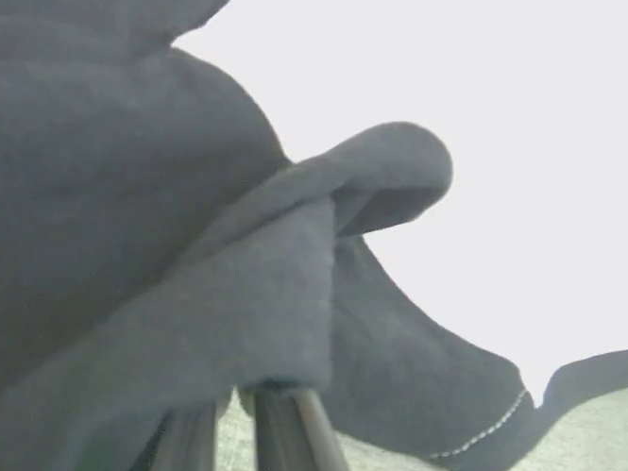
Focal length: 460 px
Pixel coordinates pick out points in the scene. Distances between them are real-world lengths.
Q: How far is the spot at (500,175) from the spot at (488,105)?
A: 0.026m
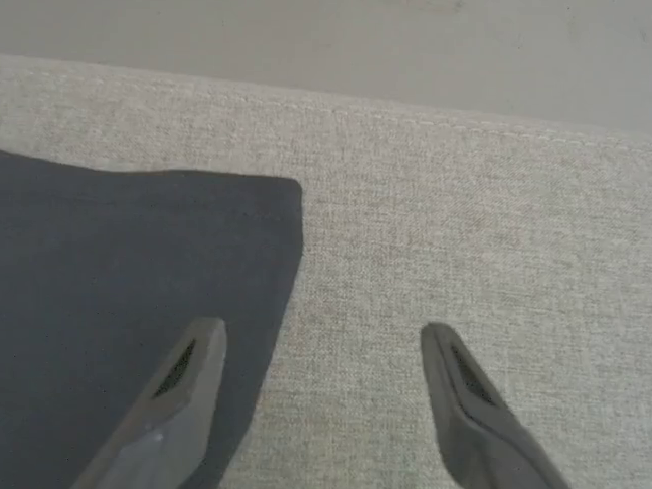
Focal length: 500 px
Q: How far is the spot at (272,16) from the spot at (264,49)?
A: 0.043m
